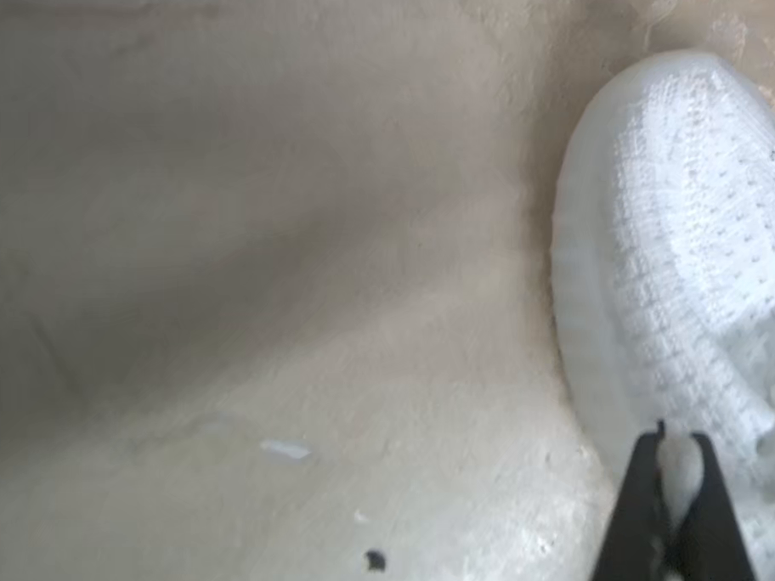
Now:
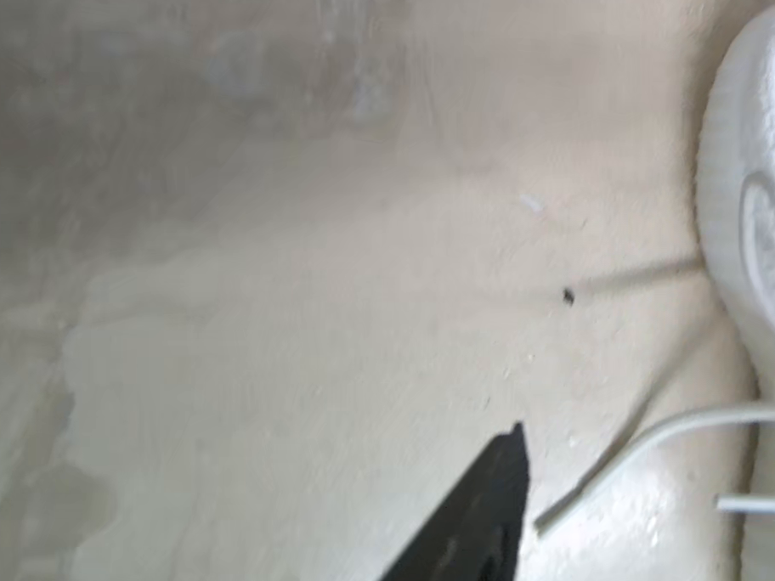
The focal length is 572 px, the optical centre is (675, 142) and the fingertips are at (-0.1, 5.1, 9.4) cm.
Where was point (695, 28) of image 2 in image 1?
[525, 104]
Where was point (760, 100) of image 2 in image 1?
[617, 236]
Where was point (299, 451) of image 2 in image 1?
out of view
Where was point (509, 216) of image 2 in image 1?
[249, 483]
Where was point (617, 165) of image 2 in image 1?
[425, 345]
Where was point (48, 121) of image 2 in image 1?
out of view
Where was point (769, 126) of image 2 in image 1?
[637, 273]
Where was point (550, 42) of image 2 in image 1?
[275, 192]
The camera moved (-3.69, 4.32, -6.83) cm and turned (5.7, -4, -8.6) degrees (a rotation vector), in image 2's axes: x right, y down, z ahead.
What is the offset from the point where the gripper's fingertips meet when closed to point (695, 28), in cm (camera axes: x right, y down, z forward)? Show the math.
Match in image 1: (525, 104)
Lens distortion: small
With the camera's turn undone = (525, 104) rotated by (-5.7, 4, 8.6) degrees = (570, 142)
Parallax in x = 570 - 695 = -125 px
Pixels from centre = 570 - 675 = -105 px
Depth = (focal length * move right - pixels from centre * move ahead) / parallax = (572 * (-3.69) - (-105) * (-6.83)) / (-125) = (-2110.68 - 717.15) / (-125) = -2827.83 / (-125) = 22.6 cm
Right of the camera: about 0.8 cm
Down from the camera: about -4.2 cm
Offset = (right, down, depth) - fingertips = (0.8, -4.2, 22.6) - (-0.1, 5.1, 9.4) = (0.9, -9.3, 13.2) cm
Is that point where the fingertips would close? no
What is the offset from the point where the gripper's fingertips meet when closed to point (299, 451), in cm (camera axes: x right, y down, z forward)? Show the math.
Match in image 1: out of view, so can't triangulate
Depth by eye: about 15.8 cm
Right of the camera: about -10.4 cm
Down from the camera: about 8.0 cm
Offset = (right, down, depth) - fingertips = (-10.4, 8.0, 15.8) - (-0.1, 5.1, 9.4) = (-10.3, 2.9, 6.4) cm
Is that point where the fingertips would close? no
